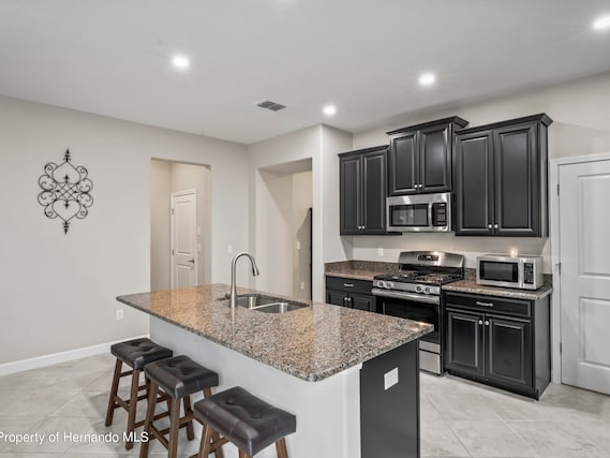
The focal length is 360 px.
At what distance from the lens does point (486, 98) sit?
12.3 feet

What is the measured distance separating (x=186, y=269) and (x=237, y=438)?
192 inches

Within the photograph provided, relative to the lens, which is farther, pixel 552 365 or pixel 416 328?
pixel 552 365

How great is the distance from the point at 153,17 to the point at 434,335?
354cm

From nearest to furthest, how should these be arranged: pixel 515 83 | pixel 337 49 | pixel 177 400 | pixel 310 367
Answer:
pixel 310 367 < pixel 177 400 < pixel 337 49 < pixel 515 83

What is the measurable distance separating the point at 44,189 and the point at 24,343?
1.63 metres

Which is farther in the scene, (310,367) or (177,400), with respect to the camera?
(177,400)

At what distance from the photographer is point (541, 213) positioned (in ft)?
10.7

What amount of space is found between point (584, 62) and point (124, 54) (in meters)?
3.71

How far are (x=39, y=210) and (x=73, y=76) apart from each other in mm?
1532

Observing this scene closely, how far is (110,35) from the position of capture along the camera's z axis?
8.19 ft

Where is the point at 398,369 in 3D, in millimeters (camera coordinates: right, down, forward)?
(501, 757, 1947)

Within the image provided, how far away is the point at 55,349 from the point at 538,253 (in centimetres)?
510

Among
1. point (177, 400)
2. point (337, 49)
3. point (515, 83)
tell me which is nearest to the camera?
point (177, 400)

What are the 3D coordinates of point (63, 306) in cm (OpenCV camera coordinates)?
(-268, 86, 391)

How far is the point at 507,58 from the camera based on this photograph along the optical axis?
9.56 feet

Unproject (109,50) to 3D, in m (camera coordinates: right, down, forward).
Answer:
(-1.49, -1.36, 2.70)

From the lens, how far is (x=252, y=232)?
567 cm

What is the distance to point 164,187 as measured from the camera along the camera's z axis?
656 centimetres

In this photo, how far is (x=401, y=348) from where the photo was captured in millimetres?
1981

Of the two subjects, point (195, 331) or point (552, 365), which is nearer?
point (195, 331)

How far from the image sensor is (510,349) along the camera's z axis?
3.12m

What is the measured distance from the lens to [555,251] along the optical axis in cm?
339
